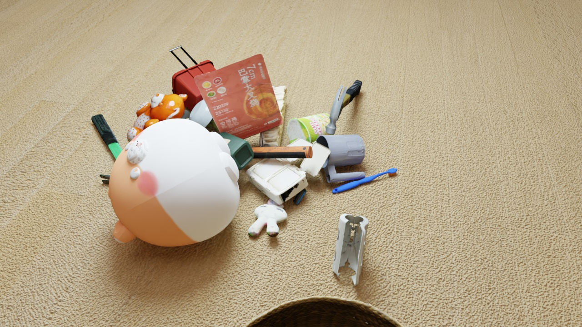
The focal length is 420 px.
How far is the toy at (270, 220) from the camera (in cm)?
95.0
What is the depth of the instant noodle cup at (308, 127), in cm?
113.4
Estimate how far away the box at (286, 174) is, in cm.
101.8
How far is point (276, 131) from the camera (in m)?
1.149
